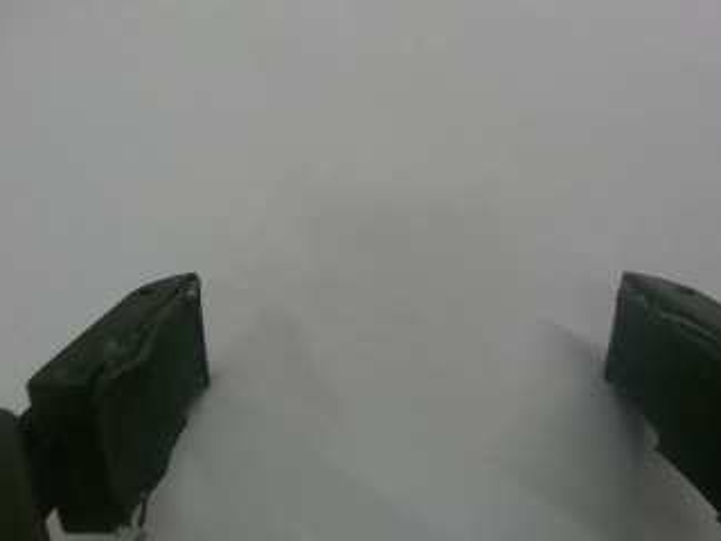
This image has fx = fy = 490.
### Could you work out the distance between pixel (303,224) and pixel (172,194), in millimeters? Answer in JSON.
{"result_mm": 38}

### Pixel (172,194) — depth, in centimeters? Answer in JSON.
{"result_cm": 13.4}

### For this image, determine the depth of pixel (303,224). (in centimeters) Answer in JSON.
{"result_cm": 12.7}

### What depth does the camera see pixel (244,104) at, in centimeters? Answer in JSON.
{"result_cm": 15.7}

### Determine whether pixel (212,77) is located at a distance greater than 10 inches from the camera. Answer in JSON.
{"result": false}

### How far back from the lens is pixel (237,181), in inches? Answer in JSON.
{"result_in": 5.4}

